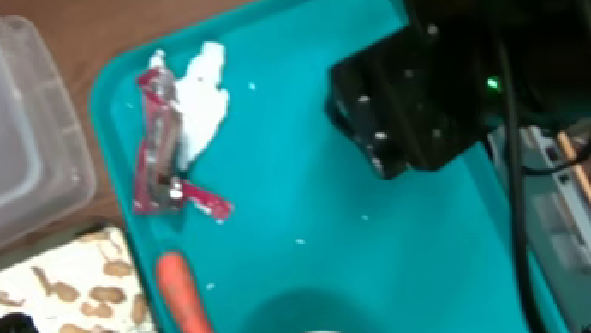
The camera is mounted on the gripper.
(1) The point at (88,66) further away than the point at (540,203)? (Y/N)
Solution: Y
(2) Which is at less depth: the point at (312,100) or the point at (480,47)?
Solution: point at (480,47)
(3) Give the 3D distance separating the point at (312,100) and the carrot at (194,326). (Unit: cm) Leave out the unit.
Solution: 21
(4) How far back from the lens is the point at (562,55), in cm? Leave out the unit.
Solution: 19
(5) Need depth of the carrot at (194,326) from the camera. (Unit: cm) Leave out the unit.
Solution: 45
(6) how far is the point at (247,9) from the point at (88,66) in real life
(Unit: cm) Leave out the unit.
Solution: 15
